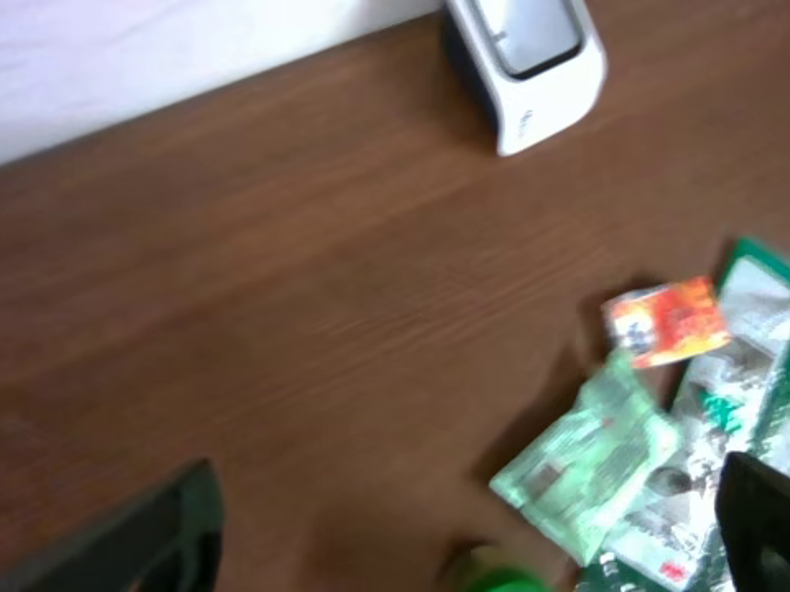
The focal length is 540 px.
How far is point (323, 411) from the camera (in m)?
0.37
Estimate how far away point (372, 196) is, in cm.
40.4
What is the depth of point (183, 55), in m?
0.36
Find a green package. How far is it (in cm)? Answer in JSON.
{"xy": [571, 482], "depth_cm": 34.9}
